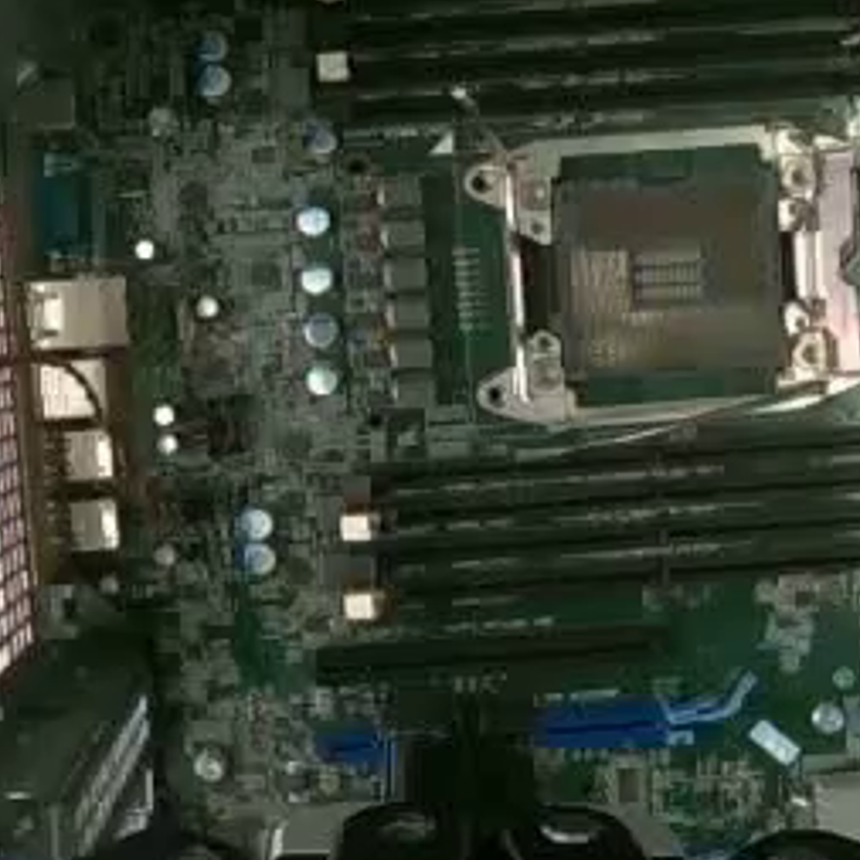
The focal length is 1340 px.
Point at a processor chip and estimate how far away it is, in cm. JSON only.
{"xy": [664, 236], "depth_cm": 35.1}
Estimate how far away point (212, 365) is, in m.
0.352
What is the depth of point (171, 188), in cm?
35.2
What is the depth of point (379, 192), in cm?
34.9
